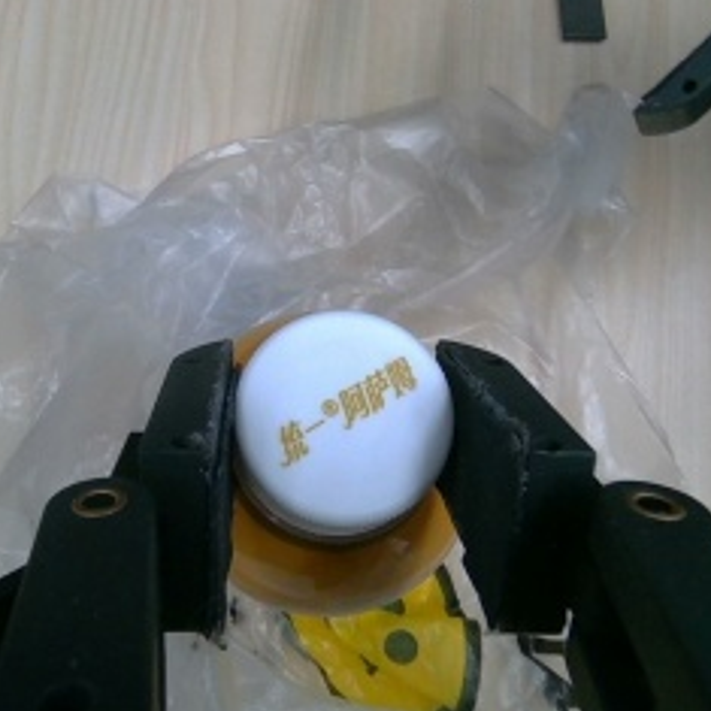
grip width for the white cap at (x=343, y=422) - 3.1 centimetres
